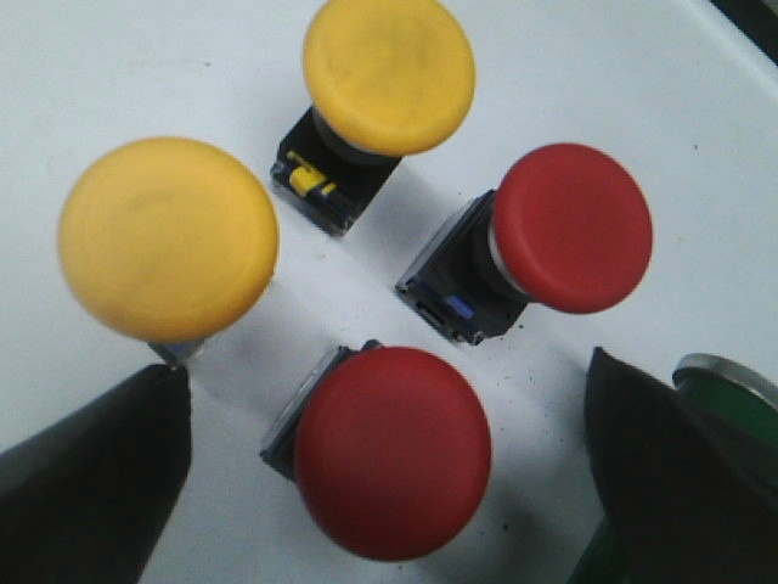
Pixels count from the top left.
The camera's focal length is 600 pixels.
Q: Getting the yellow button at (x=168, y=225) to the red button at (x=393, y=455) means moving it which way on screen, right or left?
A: right
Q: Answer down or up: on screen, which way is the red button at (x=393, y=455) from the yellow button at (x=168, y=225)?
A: down
